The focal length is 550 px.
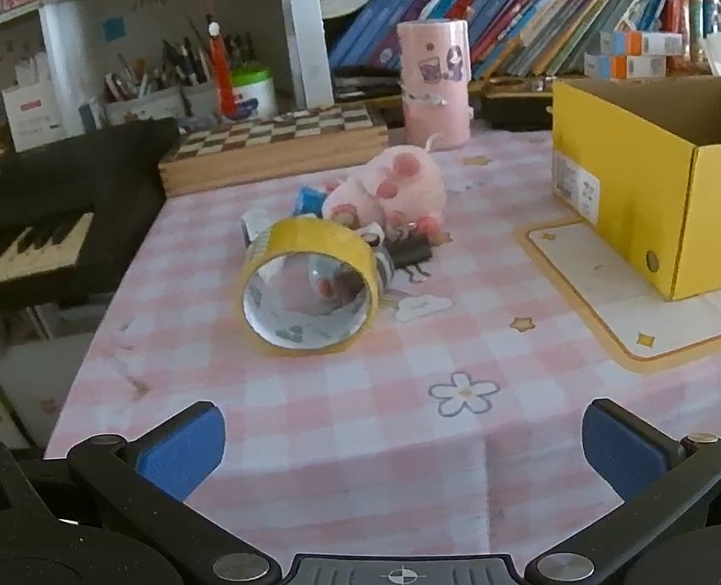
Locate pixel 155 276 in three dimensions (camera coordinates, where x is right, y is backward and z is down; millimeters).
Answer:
(-191, -493, -14)

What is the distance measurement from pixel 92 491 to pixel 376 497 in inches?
9.65

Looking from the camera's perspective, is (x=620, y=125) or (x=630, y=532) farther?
(x=620, y=125)

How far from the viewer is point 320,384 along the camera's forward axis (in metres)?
0.340

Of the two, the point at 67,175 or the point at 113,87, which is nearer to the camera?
the point at 67,175

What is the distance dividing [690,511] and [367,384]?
0.895 ft

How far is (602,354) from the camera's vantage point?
1.063 feet

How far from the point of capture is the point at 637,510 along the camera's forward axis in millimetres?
68

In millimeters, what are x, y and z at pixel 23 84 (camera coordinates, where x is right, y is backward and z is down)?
(-623, -823, -368)

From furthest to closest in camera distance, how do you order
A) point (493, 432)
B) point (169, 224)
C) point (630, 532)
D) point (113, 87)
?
point (113, 87) → point (169, 224) → point (493, 432) → point (630, 532)

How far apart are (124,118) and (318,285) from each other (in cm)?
67.1

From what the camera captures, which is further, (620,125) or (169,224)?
(169,224)

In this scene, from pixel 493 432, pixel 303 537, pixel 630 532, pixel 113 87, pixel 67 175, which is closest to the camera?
pixel 630 532

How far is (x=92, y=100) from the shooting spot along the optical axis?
33.61 inches

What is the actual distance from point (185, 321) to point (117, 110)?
2.068 feet

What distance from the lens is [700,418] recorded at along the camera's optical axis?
1.005 ft

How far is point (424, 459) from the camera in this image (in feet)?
0.964

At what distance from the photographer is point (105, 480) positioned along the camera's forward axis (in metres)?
0.082

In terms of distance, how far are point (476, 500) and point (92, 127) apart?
861mm

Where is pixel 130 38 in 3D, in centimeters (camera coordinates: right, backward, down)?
(-45.8, -93.3, -48.4)

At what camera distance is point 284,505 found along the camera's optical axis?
0.990 ft

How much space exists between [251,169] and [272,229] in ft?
1.096

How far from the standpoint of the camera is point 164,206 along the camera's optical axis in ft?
2.108
